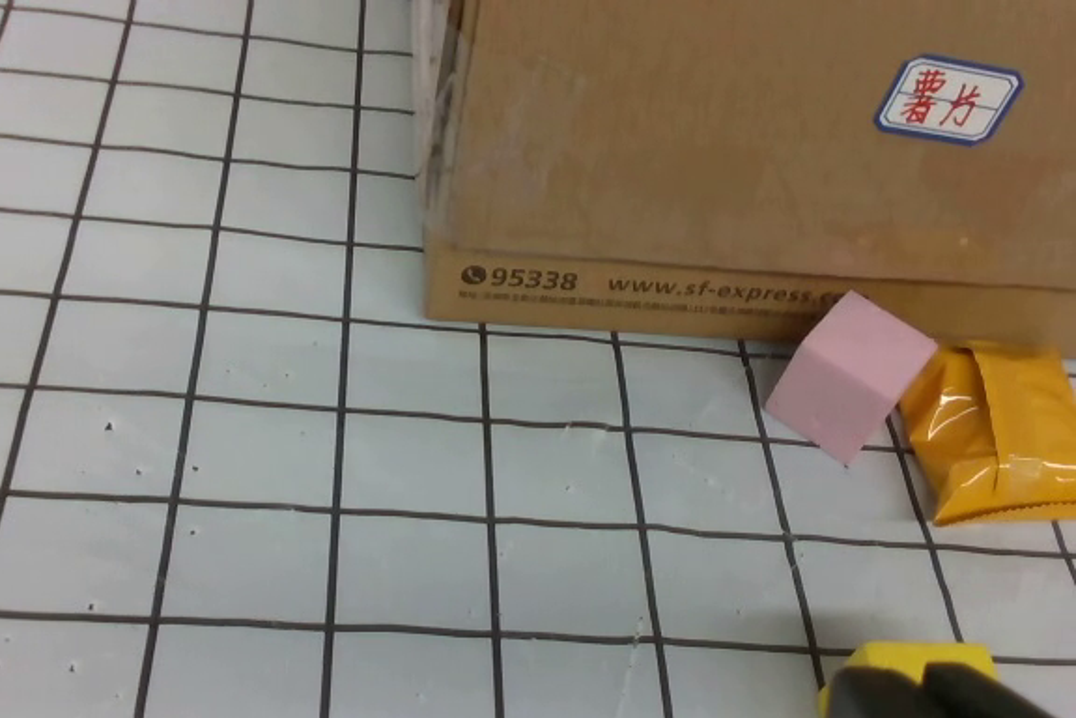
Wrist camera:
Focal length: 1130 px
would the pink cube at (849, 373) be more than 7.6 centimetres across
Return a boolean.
False
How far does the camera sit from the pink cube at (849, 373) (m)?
0.366
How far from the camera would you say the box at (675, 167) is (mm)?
340
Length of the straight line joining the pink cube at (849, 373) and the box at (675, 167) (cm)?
8.9
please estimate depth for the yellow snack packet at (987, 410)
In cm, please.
36.9
